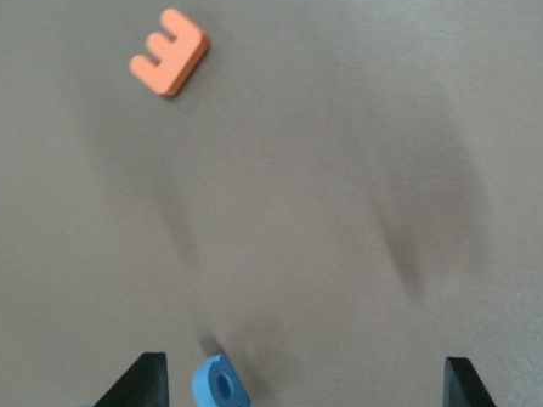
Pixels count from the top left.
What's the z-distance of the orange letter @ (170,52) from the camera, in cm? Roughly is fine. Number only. 19
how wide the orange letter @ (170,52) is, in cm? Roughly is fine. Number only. 2
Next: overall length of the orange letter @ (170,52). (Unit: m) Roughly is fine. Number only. 0.03
